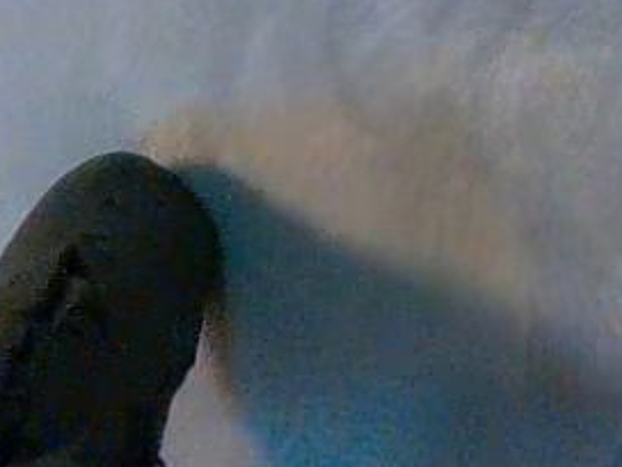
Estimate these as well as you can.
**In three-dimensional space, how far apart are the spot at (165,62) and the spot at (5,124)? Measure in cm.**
2.5

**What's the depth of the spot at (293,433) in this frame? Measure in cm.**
10.7

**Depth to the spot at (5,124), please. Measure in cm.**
11.7

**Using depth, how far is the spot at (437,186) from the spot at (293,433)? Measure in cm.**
3.3

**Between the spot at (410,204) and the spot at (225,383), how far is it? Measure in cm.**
3.0

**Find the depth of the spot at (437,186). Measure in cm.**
9.5

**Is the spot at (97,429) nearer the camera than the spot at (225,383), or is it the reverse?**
spot at (97,429)

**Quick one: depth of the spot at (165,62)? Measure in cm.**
10.4

